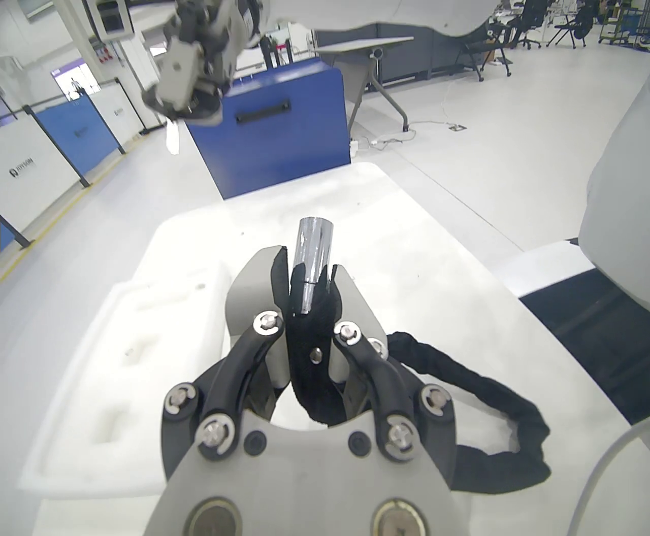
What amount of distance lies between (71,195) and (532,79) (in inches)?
247.87

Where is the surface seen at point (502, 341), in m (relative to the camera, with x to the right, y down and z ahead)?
(0.208, 0.075, 0.254)

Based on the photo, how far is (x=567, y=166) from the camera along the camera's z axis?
1488 millimetres

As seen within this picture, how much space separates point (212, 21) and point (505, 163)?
7.049ft

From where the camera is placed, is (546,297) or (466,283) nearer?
(466,283)

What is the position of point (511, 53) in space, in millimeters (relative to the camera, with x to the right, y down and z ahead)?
(3631, -3957, 3938)

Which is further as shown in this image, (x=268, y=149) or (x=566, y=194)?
(x=566, y=194)

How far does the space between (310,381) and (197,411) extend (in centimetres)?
5.4

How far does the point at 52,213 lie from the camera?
110.16 inches

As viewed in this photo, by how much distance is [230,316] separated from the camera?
98 mm

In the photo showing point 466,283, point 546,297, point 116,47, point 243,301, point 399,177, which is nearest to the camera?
point 243,301

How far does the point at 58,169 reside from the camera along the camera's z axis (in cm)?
296.6

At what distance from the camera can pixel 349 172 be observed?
2.033 ft

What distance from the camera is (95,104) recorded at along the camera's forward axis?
375.1 cm

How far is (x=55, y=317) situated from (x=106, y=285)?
35.9 cm

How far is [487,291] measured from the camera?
302 millimetres

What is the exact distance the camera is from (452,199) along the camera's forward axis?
1485 mm
